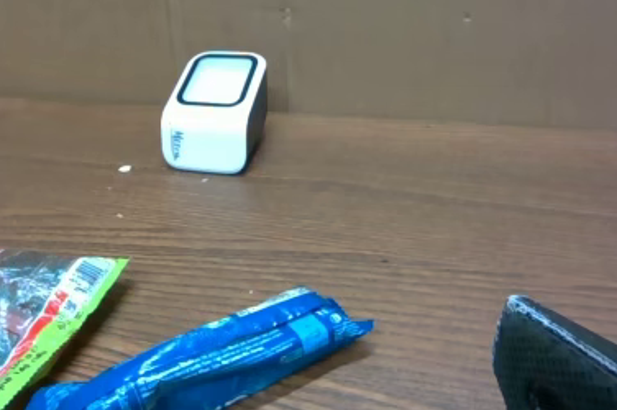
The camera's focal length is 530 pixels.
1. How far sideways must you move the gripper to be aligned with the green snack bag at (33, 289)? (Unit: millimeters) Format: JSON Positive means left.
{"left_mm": 134}
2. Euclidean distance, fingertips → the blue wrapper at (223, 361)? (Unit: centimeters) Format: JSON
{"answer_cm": 19.9}
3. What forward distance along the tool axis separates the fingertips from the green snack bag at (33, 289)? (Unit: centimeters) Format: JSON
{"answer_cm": 20.2}
